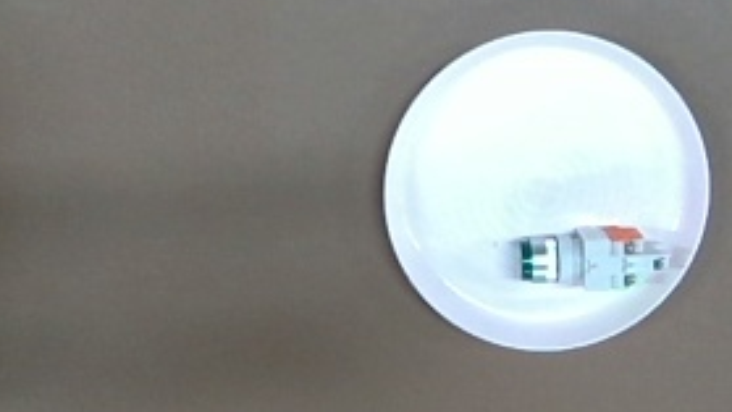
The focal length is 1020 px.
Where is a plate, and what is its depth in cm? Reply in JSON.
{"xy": [549, 132], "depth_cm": 58.1}
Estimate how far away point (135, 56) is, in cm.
59.0
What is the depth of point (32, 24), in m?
0.589
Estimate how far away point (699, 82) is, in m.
0.578
